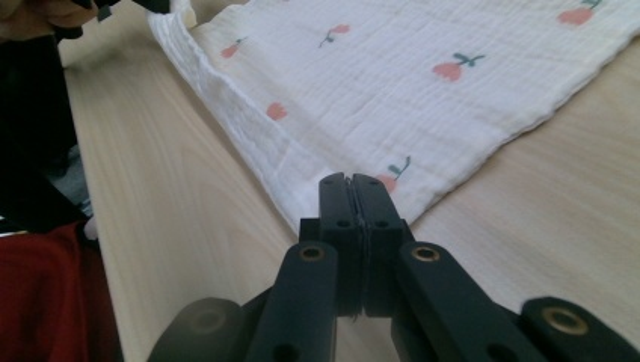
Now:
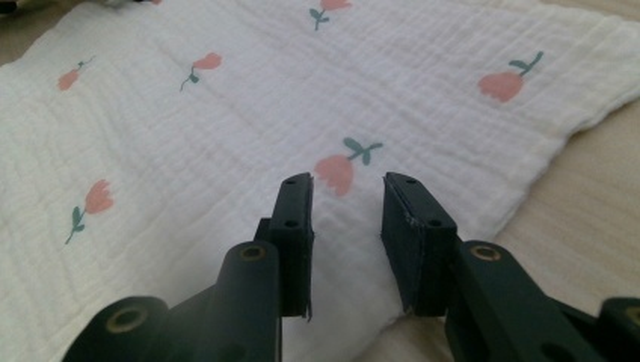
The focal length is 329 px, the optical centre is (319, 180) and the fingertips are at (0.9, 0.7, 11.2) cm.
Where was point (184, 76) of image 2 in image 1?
[321, 39]
